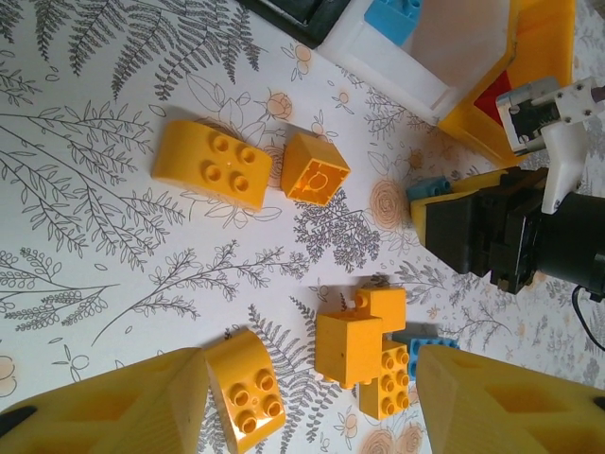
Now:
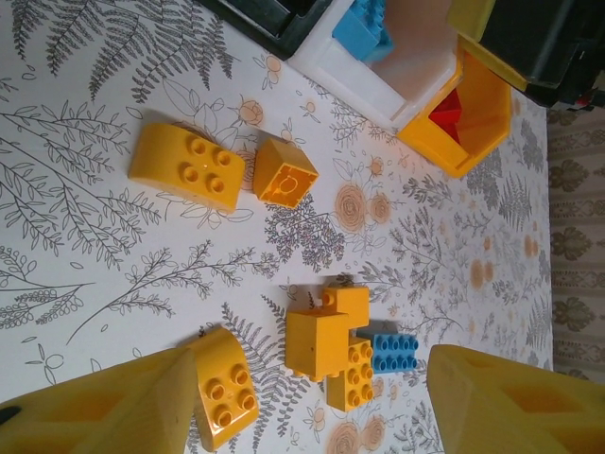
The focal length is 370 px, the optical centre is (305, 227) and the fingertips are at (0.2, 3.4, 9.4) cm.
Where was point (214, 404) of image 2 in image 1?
[238, 409]
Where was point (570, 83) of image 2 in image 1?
out of view
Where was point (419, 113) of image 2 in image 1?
[463, 99]
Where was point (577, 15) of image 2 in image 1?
out of view
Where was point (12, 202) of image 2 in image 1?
[37, 205]
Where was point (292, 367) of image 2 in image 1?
[322, 372]
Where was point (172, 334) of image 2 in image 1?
[197, 336]
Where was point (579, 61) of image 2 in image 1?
out of view
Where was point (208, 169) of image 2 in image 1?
[232, 167]
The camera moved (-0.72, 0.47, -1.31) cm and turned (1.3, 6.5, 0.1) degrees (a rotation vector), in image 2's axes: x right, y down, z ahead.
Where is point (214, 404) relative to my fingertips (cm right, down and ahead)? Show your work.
In image 1: (238, 409)
Lens distortion: small
Corrected for the turn = (238, 409) rotated by (-1.3, -6.5, -0.1) degrees = (193, 425)
Parallax in x = 193 - 214 = -21 px
Pixels from centre = 193 - 305 = -112 px
Depth = (focal length * move right - pixels from centre * move ahead) / parallax = (370 * (-0.72) - (-112) * (-1.31)) / (-21) = (-266.4 - 146.72) / (-21) = -413.12 / (-21) = 19.7 cm
Right of the camera = (x - centre x) * depth / focal length = (214 - 305) * 19.7 / 370 = -4.8 cm
Down from the camera = (y - centre y) * depth / focal length = (404 - 227) * 19.7 / 370 = 9.4 cm
From the fingertips = (right, down, depth) - fingertips = (-4.8, 9.4, 19.7) - (0.2, 3.4, 9.4) = (-5.0, 6.0, 10.3) cm
Between the fingers? no
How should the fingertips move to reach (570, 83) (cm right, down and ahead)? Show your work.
In image 1: out of view, so can't triangulate
Depth by eye: about 21.0 cm
Right of the camera: about 15.3 cm
Down from the camera: about -8.3 cm
From the fingertips = (right, down, depth) - fingertips = (15.3, -8.3, 21.0) - (0.2, 3.4, 9.4) = (15.1, -11.7, 11.6) cm
Between the fingers? no
